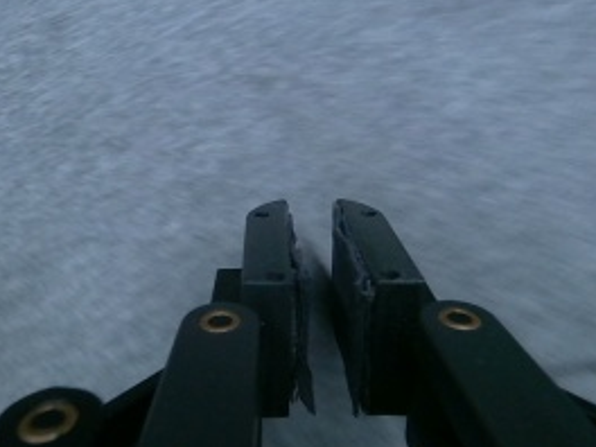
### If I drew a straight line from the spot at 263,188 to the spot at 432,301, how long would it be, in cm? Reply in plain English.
Going straight from the spot at 263,188 to the spot at 432,301 covers 6.4 cm.

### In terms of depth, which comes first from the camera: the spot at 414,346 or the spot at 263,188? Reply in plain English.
For the spot at 414,346 versus the spot at 263,188, closer to the camera is the spot at 414,346.

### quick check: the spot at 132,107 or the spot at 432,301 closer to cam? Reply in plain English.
Of the spot at 432,301 and the spot at 132,107, the one nearer the lens is the spot at 432,301.

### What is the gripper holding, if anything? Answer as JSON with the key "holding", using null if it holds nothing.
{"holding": null}

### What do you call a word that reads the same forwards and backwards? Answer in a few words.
A palindrome

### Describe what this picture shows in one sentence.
A black two-jaw gripper with brass-coloured rings at its joints points out over a blurry, plain blue-grey surface.

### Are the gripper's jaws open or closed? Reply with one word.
Open

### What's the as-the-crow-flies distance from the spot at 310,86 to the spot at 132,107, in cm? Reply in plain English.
The distance from the spot at 310,86 to the spot at 132,107 is 5.1 cm.

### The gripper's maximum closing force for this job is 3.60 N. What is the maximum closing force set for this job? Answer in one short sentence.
The maximum closing force is 3.60 N.

